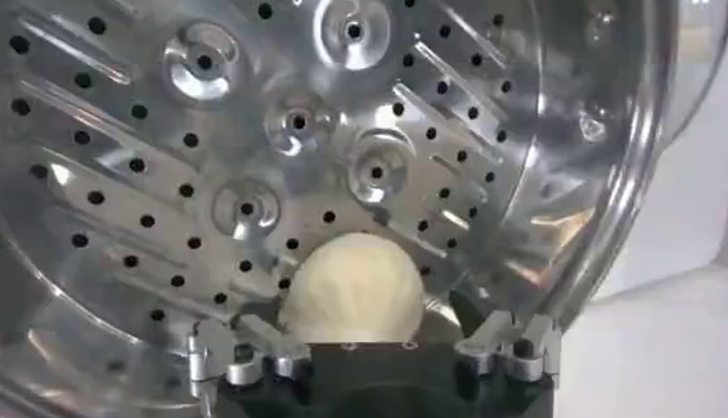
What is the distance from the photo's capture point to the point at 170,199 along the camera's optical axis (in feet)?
0.660

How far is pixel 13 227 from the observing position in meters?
0.177

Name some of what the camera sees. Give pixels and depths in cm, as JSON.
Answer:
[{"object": "perforated tray", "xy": [256, 142], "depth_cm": 20.4}, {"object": "bun", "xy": [353, 299], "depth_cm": 20.6}]

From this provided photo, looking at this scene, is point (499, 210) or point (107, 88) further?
point (499, 210)

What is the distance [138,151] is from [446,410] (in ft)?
0.551

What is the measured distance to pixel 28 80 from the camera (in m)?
0.166

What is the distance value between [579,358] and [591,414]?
75mm

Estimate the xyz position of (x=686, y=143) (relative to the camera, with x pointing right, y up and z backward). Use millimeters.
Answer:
(383, 78, -506)

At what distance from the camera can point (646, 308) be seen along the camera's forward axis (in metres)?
0.517

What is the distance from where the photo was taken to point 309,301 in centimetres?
21.3

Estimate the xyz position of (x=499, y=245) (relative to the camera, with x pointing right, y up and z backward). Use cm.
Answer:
(8.2, -2.2, -25.7)

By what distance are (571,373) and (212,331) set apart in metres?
0.423

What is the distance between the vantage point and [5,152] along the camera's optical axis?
16.9cm

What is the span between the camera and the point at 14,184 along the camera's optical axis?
0.174 m

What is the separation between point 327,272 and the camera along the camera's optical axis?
0.698 feet

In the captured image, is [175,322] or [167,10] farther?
[175,322]

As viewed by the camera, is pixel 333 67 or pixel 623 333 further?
pixel 623 333

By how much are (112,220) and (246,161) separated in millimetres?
69
